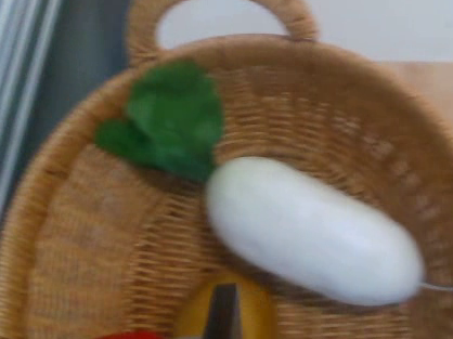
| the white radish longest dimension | 130 mm |
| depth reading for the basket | 412 mm |
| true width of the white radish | 56 mm |
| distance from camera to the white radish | 347 mm |
